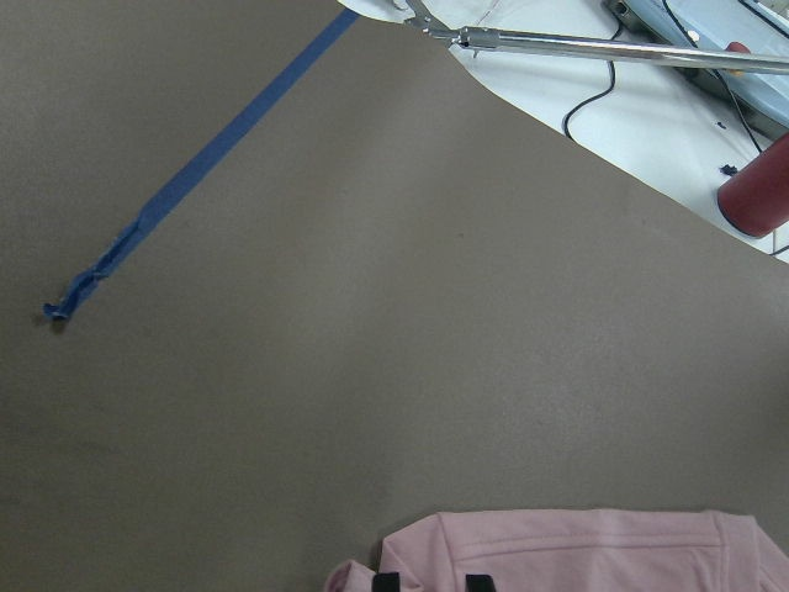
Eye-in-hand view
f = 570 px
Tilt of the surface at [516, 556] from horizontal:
1 deg
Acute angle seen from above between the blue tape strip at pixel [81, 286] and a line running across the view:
66 deg
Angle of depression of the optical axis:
55 deg
